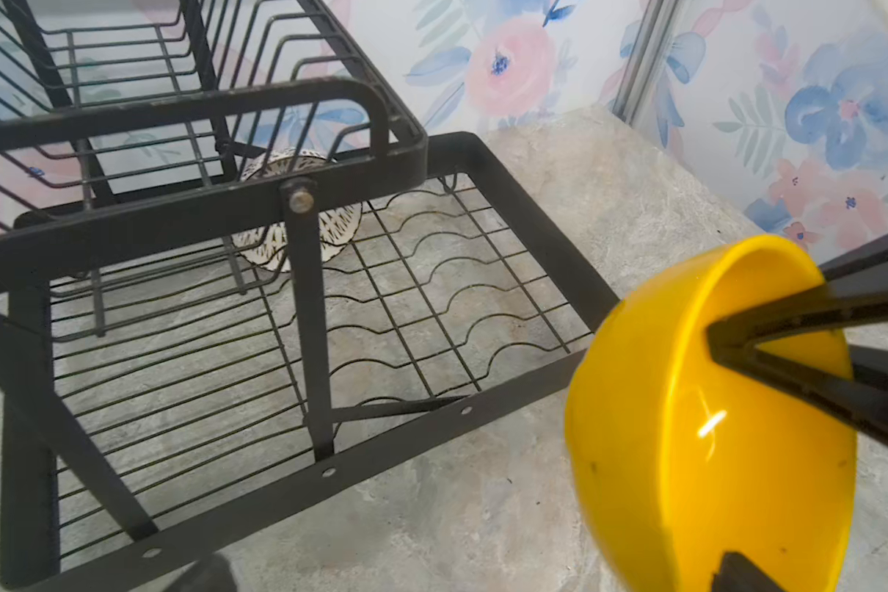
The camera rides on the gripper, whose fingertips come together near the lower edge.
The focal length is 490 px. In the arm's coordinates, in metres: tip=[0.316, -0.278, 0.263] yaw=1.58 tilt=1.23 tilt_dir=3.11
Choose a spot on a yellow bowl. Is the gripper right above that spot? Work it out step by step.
Yellow bowl: pixel (712, 466)
Where the gripper would land: below the picture
Gap right in the picture ≈ 0.096 m
Gap up in the picture ≈ 0.053 m
Picture right, in the arm's axes = (cos(yaw), sin(yaw)) = (cos(1.58), sin(1.58)) = (-0.009, 1.000)
Picture up, in the arm's axes = (-sin(yaw), cos(yaw)) = (-1.000, -0.009)
Move = gap right * picture right + gap up * picture up = 0.096 * (-0.009, 1.000) + 0.053 * (-1.000, -0.009) = (-0.054, 0.096) m
Target = tip + move = (0.316, -0.278) + (-0.054, 0.096) = (0.262, -0.182) m
Length of the move = sqrt((-0.054)^2 + 0.096^2) = 0.110 m
Lined up (within 0.02 m)? 0.110 >= 0.02, so no
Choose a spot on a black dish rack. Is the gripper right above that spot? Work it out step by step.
Black dish rack: pixel (232, 363)
Where the gripper would land: below the picture
Gap right in the picture ≈ -0.159 m
Gap up in the picture ≈ 0.209 m
Picture right, in the arm's axes = (cos(yaw), sin(yaw)) = (cos(1.58), sin(1.58)) = (-0.009, 1.000)
Picture up, in the arm's axes = (-sin(yaw), cos(yaw)) = (-1.000, -0.009)
Move = gap right * picture right + gap up * picture up = -0.159 * (-0.009, 1.000) + 0.209 * (-1.000, -0.009) = (-0.208, -0.161) m
Target = tip + move = (0.316, -0.278) + (-0.208, -0.161) = (0.108, -0.439) m
Length of the move = sqrt((-0.208)^2 + (-0.161)^2) = 0.263 m
Lined up (within 0.02 m)? 0.263 >= 0.02, so no
